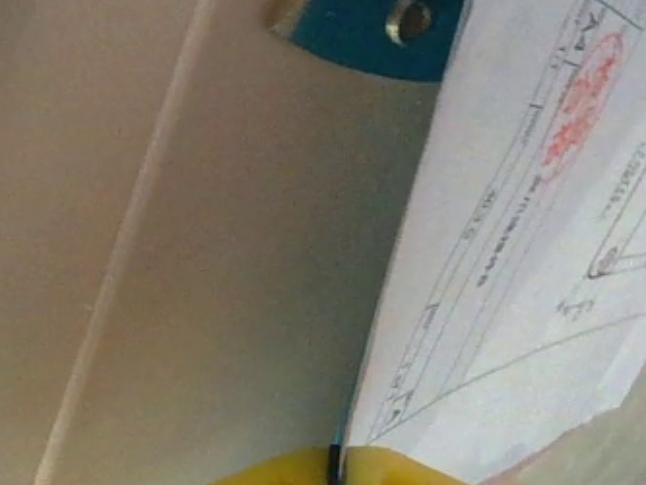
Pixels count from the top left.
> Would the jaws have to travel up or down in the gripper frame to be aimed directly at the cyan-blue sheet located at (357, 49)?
up
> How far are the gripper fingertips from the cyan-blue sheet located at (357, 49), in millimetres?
49 mm
